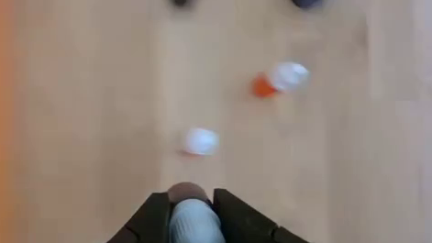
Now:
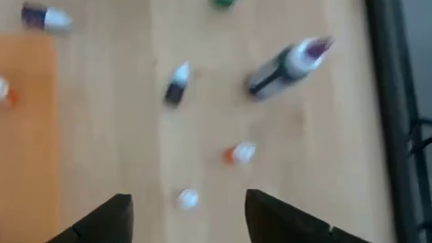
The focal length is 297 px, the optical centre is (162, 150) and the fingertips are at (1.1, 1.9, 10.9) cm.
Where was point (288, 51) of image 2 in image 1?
out of view
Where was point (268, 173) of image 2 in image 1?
[313, 109]
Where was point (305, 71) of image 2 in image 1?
out of view
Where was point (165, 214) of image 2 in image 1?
[165, 163]
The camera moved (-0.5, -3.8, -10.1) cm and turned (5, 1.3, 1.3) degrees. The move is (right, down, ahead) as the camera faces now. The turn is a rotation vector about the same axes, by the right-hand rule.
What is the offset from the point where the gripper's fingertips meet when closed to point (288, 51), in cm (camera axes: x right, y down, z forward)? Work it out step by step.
Same point in image 1: out of view, so can't triangulate
Depth ≈ 27.5 cm
Right of the camera = (x − centre x) × depth ÷ focal length = (288 − 162) × 27.5 ÷ 297 = 11.7 cm
Down from the camera = (y − centre y) × depth ÷ focal length = (51 − 150) × 27.5 ÷ 297 = -9.2 cm
Offset = (right, down, depth) − fingertips = (11.7, -9.2, 27.5) − (1.1, 1.9, 10.9) = (10.6, -11.1, 16.6) cm
Between the fingers? no
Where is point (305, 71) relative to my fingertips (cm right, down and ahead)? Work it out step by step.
Same point in image 1: out of view, so can't triangulate
Depth ≈ 26.9 cm
Right of the camera ≈ 13.1 cm
Down from the camera ≈ -7.2 cm
Offset = (right, down, depth) − fingertips = (13.1, -7.2, 26.9) − (1.1, 1.9, 10.9) = (12.0, -9.1, 16.0) cm
Between the fingers? no
